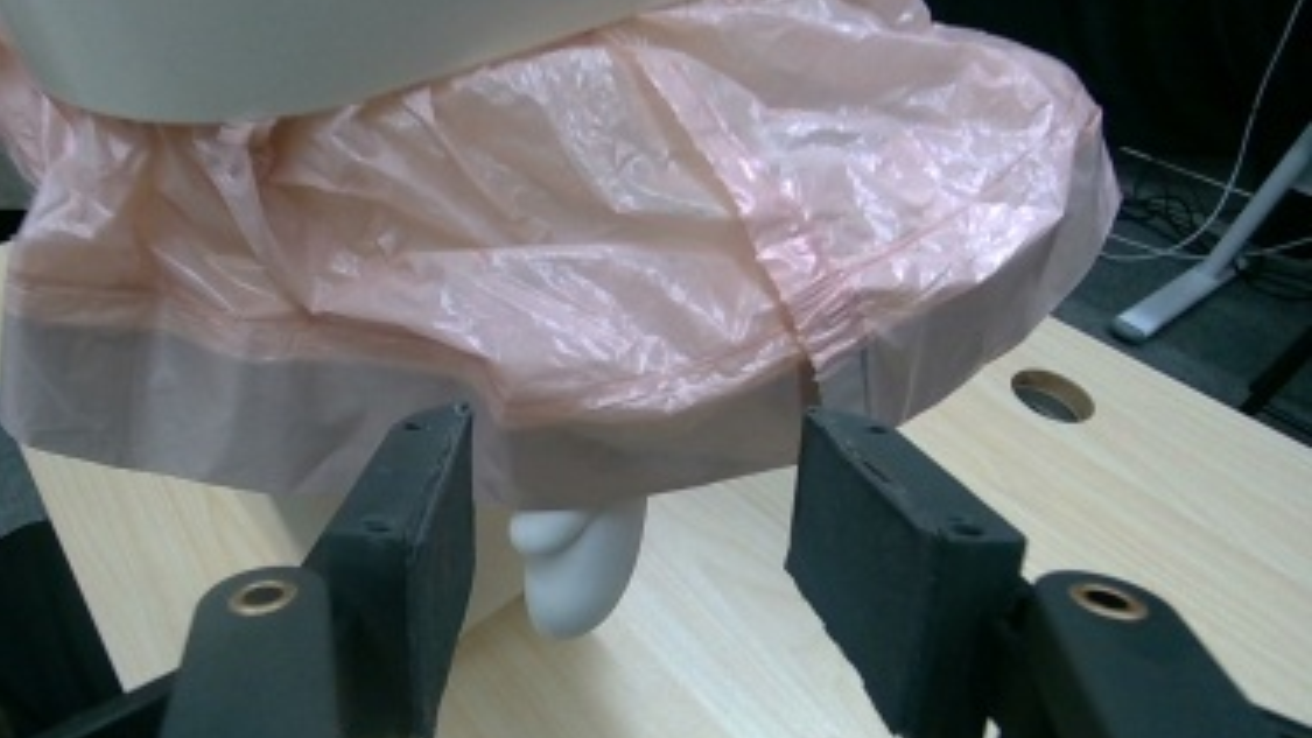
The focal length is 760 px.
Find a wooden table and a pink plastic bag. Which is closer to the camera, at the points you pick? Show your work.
Wooden table: pixel (669, 711), depth ~ 32.4 cm
Pink plastic bag: pixel (565, 218), depth ~ 12.7 cm
Depths: 12.7 < 32.4
Closer: pink plastic bag
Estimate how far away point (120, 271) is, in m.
0.120
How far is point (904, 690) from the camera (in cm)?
7.4
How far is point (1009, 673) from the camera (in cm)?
6.8
